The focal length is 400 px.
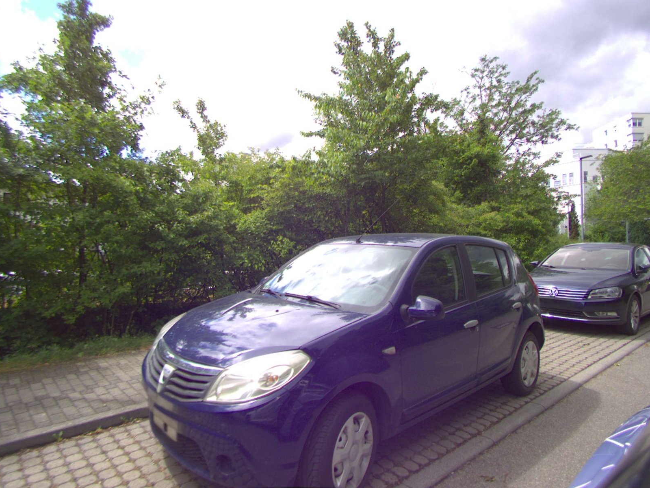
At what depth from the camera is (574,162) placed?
160ft

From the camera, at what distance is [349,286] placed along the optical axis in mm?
4329

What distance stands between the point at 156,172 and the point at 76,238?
1915 millimetres

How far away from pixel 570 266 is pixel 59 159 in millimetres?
9122

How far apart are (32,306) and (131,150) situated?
3286 mm

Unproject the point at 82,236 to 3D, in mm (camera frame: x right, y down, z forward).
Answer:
(-4447, -128, 7091)

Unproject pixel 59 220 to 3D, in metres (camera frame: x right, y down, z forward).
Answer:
(-4.04, -0.35, 5.84)

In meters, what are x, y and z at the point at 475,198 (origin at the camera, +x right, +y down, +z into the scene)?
(6.49, -1.90, 18.05)

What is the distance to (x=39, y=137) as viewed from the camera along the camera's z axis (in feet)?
19.5

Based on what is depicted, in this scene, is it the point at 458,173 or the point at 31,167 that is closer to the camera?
the point at 31,167

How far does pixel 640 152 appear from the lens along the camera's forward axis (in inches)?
601

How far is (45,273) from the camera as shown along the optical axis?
22.5ft

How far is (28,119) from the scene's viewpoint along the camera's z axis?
5.20 metres

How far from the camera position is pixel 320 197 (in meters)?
9.65

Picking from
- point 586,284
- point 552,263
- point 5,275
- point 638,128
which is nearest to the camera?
point 5,275

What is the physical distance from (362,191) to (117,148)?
5325mm

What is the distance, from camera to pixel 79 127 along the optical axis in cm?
594

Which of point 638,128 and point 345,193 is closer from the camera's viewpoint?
point 345,193

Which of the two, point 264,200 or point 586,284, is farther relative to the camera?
point 264,200

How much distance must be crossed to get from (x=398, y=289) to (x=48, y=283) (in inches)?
241

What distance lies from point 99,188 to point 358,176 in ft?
15.9

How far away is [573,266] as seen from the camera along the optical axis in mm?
7642

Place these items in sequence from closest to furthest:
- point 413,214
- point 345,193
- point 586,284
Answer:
point 586,284, point 345,193, point 413,214
